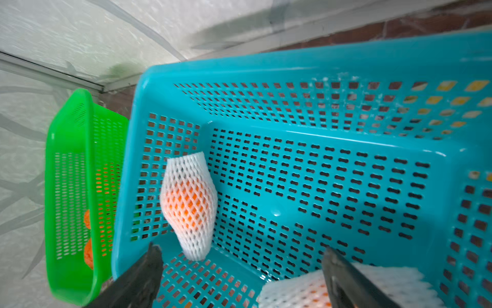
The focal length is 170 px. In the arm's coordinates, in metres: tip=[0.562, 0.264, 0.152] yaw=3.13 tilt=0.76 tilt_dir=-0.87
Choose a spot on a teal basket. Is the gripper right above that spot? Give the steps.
Teal basket: pixel (344, 138)
Where the gripper would land: (299, 210)
Offset right in the picture ≈ 0.049 m
Offset up in the picture ≈ 0.076 m
Picture right, in the arm's axes = (cos(yaw), sin(yaw)) = (cos(3.13), sin(3.13)) = (-1.000, 0.012)
Picture up, in the arm's axes = (-sin(yaw), cos(yaw)) = (-0.012, -1.000)
Move = offset right × picture right + offset up × picture up = 0.049 × (-1.000, 0.012) + 0.076 × (-0.012, -1.000) = (-0.050, -0.075) m
Target = tip + move = (0.562, 0.264) + (-0.050, -0.075) = (0.512, 0.189) m
Distance to move = √((-0.050)² + (-0.075)²) = 0.090 m
Lined up (within 0.02 m)? 0.090 ≥ 0.02, so no
